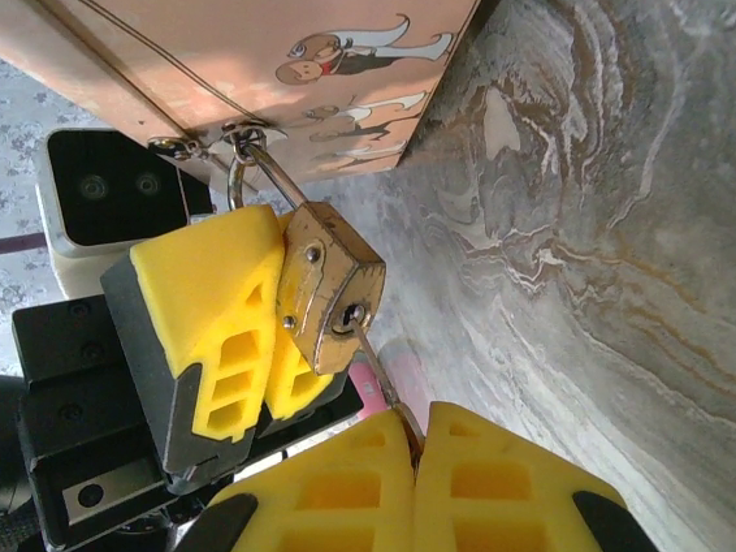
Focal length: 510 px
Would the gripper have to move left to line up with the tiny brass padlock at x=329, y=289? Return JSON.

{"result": true}

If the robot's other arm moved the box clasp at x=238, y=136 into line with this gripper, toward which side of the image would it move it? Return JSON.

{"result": "right"}

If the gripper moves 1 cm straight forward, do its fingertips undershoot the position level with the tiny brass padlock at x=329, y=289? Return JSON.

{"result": true}

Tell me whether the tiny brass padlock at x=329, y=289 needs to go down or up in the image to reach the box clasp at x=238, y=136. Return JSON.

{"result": "up"}

